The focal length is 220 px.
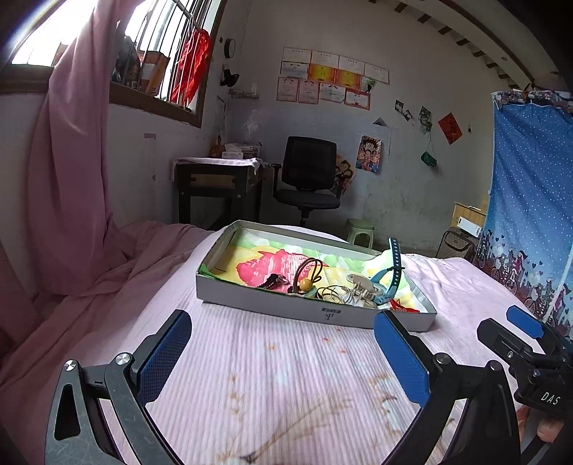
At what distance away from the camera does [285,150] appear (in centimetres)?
179.2

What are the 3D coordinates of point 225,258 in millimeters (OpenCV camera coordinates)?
(-96, 14, 356)

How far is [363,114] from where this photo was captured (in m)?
1.837

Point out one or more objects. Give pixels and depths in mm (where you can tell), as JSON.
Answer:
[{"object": "shallow grey box", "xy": [287, 307], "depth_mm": 250}, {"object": "metal clip", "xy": [362, 288], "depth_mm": 300}, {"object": "red cord", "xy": [400, 307]}, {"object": "blue curtain", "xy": [529, 196]}, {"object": "desk", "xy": [215, 186], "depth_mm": 1011}, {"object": "yellow bead", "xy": [306, 284], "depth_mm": 298}]

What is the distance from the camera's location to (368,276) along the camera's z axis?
1.392ft

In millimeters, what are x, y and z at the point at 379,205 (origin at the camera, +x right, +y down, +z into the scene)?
(1035, -485, 2198)

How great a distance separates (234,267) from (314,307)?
152 mm

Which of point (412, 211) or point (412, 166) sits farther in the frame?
point (412, 211)

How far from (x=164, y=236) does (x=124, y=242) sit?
0.162 metres

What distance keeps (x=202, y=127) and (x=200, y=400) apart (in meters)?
1.505

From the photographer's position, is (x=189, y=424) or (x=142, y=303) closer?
(x=189, y=424)

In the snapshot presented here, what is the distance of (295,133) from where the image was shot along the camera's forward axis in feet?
6.314

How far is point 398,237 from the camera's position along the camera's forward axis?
91.91 inches

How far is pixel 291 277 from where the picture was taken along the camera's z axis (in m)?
0.355

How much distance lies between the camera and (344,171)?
2.067 meters

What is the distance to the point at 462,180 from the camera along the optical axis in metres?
2.017

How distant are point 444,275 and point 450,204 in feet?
7.756

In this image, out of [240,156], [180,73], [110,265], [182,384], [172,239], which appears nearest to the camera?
[182,384]
